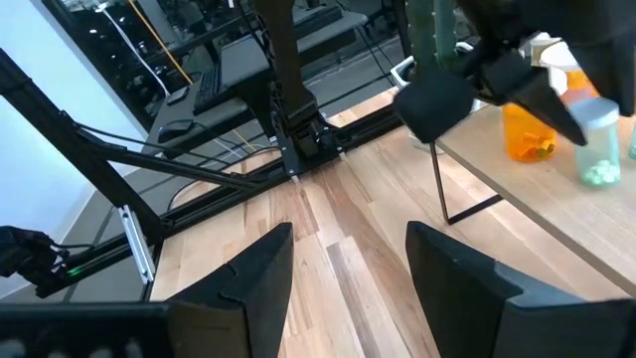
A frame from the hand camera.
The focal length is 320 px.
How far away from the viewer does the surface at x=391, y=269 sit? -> I'd say 1.4 ft.
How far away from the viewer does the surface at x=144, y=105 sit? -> I'd say 11.0 ft.
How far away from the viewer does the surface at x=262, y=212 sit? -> I'd say 2.0 ft.
